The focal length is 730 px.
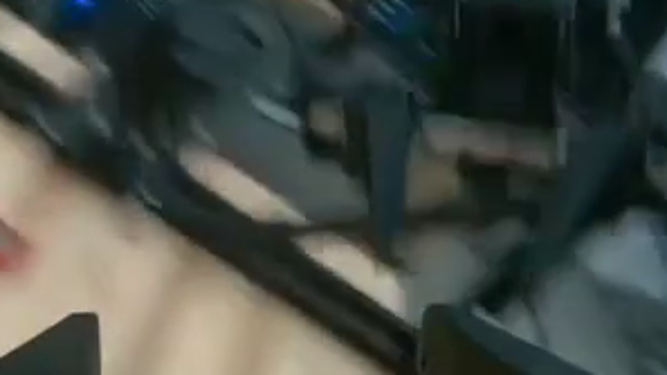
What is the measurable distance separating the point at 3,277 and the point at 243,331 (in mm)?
223

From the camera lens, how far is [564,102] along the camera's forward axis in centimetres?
34.5

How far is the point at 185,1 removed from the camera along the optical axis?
59.5 cm

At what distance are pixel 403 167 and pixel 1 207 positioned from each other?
354 millimetres

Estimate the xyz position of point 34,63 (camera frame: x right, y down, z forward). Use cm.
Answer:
(-31.8, -13.3, 74.0)

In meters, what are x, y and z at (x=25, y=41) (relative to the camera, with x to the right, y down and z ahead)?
(-0.342, -0.164, 0.773)

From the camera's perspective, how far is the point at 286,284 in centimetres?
71.2

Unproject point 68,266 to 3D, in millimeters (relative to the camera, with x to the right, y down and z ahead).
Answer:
(-209, 62, 548)

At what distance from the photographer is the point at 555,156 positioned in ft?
1.13

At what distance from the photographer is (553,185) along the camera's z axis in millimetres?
346

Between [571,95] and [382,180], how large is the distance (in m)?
0.09

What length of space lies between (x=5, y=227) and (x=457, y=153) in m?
0.34

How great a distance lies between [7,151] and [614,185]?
486mm

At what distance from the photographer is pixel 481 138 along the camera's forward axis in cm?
35.2

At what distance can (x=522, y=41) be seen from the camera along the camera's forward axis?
336mm

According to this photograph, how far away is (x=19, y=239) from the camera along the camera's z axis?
1.708 feet

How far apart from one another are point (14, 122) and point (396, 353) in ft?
1.44

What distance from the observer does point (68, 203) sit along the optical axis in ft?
2.00
